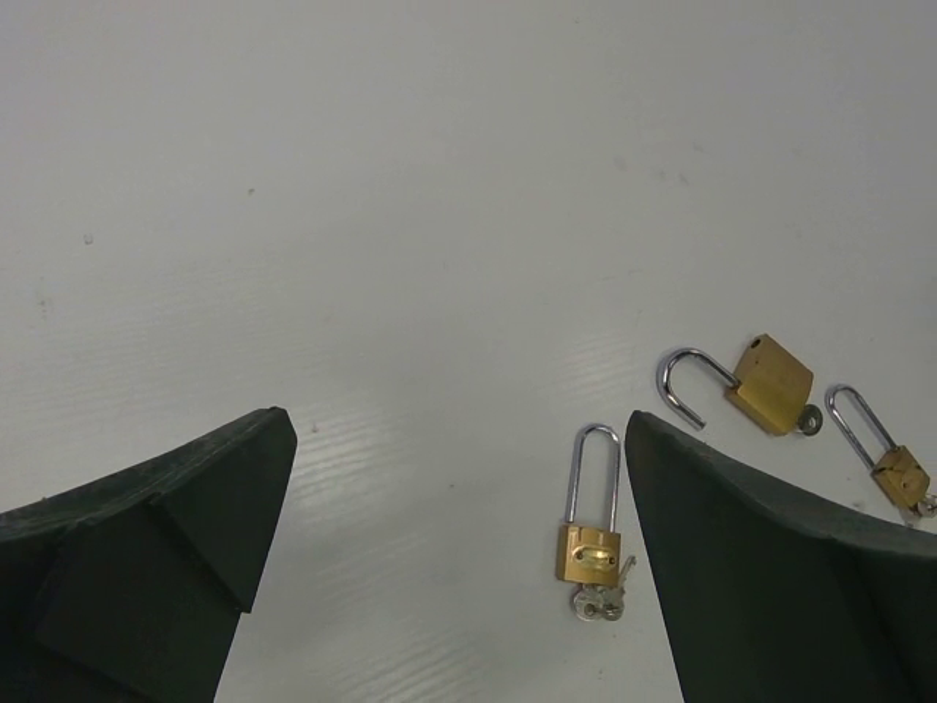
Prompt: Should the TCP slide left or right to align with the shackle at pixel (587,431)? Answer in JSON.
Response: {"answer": "right"}

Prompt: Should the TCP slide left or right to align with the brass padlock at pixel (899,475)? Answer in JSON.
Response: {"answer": "right"}

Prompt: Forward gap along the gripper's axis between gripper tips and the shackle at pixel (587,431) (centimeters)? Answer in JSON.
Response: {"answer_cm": 7.9}

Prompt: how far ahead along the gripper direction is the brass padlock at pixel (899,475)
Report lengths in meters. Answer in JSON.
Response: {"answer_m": 0.083}

